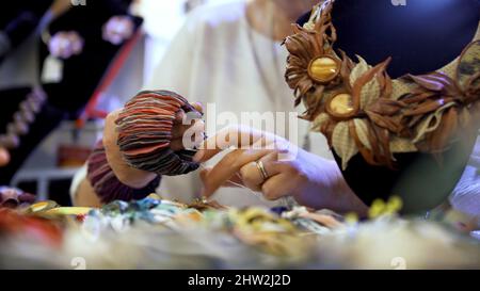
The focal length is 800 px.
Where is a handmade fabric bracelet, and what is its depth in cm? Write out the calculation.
Position in the image: (154, 133)
Edges: (144, 91), (163, 174)
Span in pixels = sqrt((163 - 144)^2 + (174 - 91)^2) = 85 px
Physical span: about 8.2 cm
Distance = focal length * physical span / span in pixels = 800 * 8.2 / 85 = 77.2 cm
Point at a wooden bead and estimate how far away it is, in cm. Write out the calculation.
Position in the image: (323, 68)
Edges: (308, 73), (339, 65)
Span in pixels = sqrt((339 - 308)^2 + (73 - 65)^2) = 32 px
Physical span: about 2.9 cm
Distance = focal length * physical span / span in pixels = 800 * 2.9 / 32 = 72.5 cm
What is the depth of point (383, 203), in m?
0.73
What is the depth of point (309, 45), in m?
0.74
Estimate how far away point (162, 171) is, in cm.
78.0
